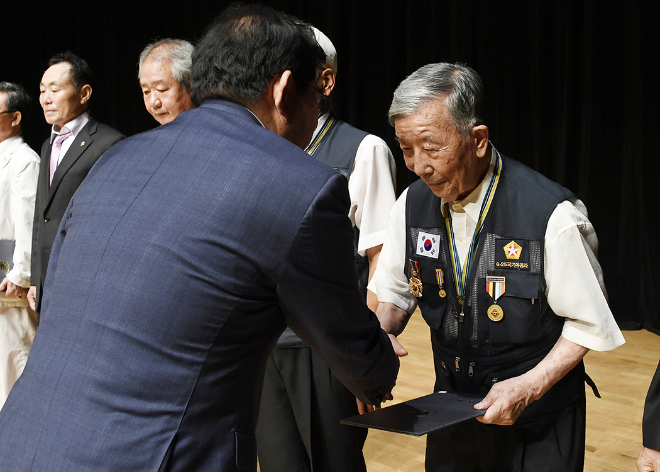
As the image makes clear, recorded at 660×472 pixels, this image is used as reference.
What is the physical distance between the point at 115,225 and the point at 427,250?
36.2 inches

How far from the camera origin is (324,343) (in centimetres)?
110

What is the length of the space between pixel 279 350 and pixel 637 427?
225cm

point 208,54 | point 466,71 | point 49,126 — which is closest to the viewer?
point 208,54

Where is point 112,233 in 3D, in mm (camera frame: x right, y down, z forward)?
(-347, -4, 987)

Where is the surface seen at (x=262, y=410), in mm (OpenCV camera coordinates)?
(-209, 538, 1907)

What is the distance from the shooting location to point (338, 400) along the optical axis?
6.05 feet

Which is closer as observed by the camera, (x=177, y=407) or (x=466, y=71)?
(x=177, y=407)

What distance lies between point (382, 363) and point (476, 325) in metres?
0.45

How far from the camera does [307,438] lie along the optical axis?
186cm

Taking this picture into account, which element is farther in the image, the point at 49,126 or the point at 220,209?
the point at 49,126

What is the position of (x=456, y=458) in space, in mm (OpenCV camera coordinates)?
(345, 605, 1682)

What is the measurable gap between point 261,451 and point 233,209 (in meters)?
1.20

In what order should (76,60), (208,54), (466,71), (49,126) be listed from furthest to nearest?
(49,126) → (76,60) → (466,71) → (208,54)

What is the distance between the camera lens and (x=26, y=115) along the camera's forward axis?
3.63 metres

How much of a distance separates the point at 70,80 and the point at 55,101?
13cm

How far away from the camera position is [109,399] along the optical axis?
94cm

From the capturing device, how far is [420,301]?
173 centimetres

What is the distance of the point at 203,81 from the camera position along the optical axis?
114 centimetres

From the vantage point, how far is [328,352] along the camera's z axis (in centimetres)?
113

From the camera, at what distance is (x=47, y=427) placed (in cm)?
97

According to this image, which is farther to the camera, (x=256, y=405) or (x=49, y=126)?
(x=49, y=126)

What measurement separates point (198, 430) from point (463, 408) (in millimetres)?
665
